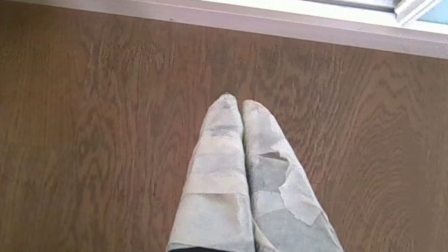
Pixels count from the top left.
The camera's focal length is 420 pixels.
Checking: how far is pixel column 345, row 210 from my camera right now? 62.4 centimeters
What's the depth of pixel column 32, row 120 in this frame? 59.6 centimeters
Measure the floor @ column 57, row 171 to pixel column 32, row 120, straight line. 8.6 centimeters
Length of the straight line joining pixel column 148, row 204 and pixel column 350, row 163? 30.7 centimeters
